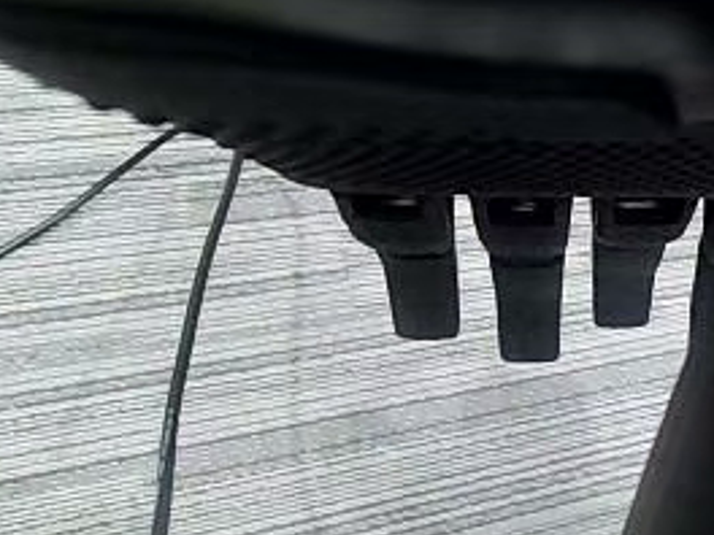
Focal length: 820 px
**Question:** For this image, determine the depth of the surface at (x=158, y=347).
[1] 7.7 in
[2] 13.6 in
[3] 4.4 in
[4] 24.0 in
**Answer:** 4

**Question:** how far away is the surface at (x=242, y=463) from the camera in this shot
[1] 155.8 in
[2] 43.8 in
[3] 23.2 in
[4] 82.7 in
**Answer:** 3

**Question:** Estimate the camera's range to the surface at (x=599, y=374).
[1] 23.9 in
[2] 38.0 in
[3] 60.6 in
[4] 96.6 in
**Answer:** 1

**Question:** Which of the two, the surface at (x=580, y=109) or the surface at (x=512, y=247), is further from the camera?
[1] the surface at (x=512, y=247)
[2] the surface at (x=580, y=109)
**Answer:** 1

**Question:** Find the depth of the surface at (x=312, y=503).
[1] 23.0 in
[2] 7.2 in
[3] 12.9 in
[4] 40.9 in
**Answer:** 1

**Question:** What is the depth value of the surface at (x=312, y=244)?
[1] 24.7 in
[2] 124.5 in
[3] 42.4 in
[4] 72.6 in
**Answer:** 1

**Question:** How far would I have to move to get from the surface at (x=312, y=244) to the surface at (x=599, y=374) in a straight line?
[1] 4.3 in
[2] 6.3 in
[3] 9.1 in
**Answer:** 3

**Question:** Between the surface at (x=242, y=463) and the surface at (x=312, y=503), what's the distance?
[1] 1.0 in
[2] 2.1 in
[3] 0.5 in
[4] 0.2 in
**Answer:** 2

